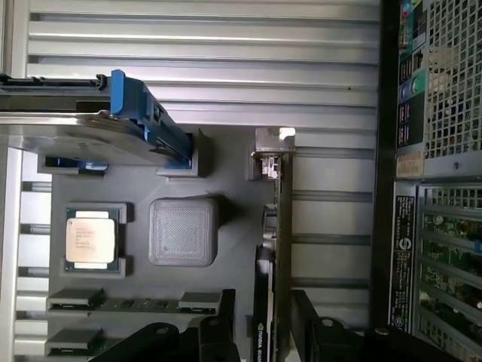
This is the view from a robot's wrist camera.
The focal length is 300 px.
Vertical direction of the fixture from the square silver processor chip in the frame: up
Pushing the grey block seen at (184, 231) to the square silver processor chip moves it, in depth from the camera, farther
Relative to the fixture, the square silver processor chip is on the left in the image.
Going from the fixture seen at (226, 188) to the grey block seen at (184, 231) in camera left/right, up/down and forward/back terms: 1.1 cm to the left, 1.6 cm down and 14.2 cm back.
